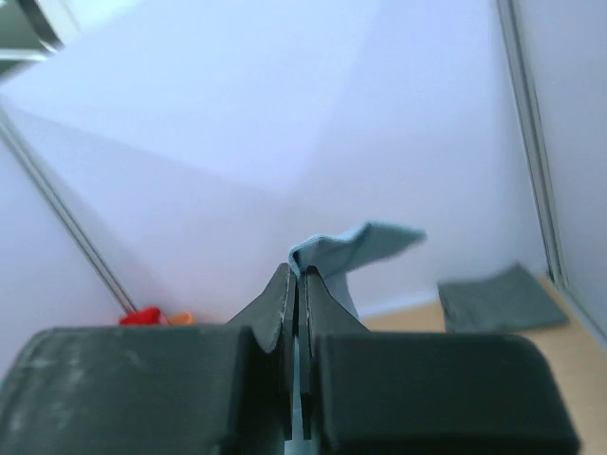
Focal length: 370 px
The point at (176, 287) appears at a camera distance of 44.0 in.
The range offset of the point at (388, 272) beyond the point at (369, 116) is 6.4 in.
The point at (473, 126) sits 31.8 in from the camera.
Relative to the camera, the point at (3, 198) sits at a depth of 36.4 in.
Seen from the camera, the point at (450, 174) lies at a depth of 33.9 in.
Looking through the camera, the point at (82, 124) is about 37.0 in away.
